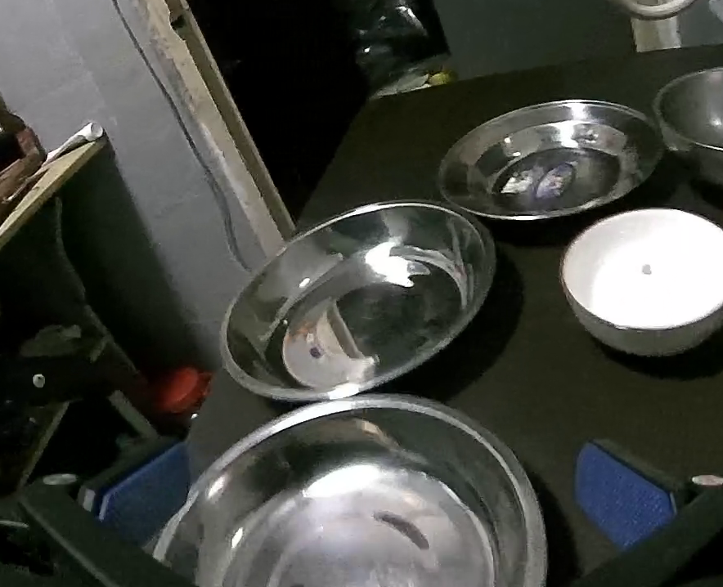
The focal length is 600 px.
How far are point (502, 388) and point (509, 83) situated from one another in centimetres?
38.6

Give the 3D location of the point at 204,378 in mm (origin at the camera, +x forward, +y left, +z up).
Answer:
(1310, 351, -189)

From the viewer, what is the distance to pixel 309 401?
0.942 ft

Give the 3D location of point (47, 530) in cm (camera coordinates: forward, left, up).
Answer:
(7.0, 4.3, -3.2)

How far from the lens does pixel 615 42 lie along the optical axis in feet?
3.575

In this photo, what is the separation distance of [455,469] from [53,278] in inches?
44.66

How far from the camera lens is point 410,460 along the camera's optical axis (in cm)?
25.2

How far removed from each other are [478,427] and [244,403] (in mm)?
158

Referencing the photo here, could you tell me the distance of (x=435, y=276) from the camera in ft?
1.203

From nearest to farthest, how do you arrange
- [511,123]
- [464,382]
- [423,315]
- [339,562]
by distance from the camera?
[339,562], [464,382], [423,315], [511,123]

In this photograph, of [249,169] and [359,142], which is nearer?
[359,142]

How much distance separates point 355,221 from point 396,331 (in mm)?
92

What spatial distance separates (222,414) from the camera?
342mm

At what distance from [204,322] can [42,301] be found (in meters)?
0.373

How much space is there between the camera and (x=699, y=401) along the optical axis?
233mm

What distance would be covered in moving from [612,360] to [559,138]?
218mm

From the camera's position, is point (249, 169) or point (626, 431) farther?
point (249, 169)

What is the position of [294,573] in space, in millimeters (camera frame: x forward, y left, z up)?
(237, 29, -119)

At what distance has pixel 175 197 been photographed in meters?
1.113

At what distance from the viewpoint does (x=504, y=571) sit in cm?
19.4

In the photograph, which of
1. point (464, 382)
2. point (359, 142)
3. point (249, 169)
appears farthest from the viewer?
point (249, 169)

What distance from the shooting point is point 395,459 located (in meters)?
0.256

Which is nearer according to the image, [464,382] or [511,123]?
[464,382]
